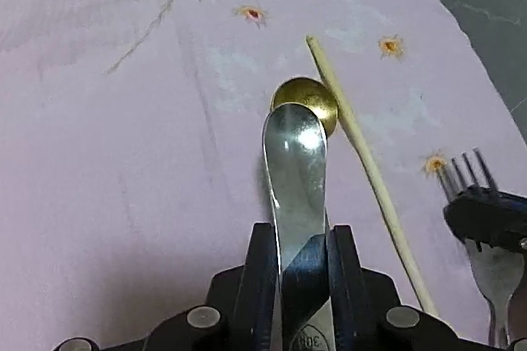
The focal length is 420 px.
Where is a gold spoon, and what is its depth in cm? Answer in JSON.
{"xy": [301, 90], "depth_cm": 17.5}
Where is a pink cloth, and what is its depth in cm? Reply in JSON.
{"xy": [18, 191], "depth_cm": 12.6}
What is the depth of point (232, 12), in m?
0.194
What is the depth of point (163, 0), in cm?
18.8
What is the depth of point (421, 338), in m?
0.071
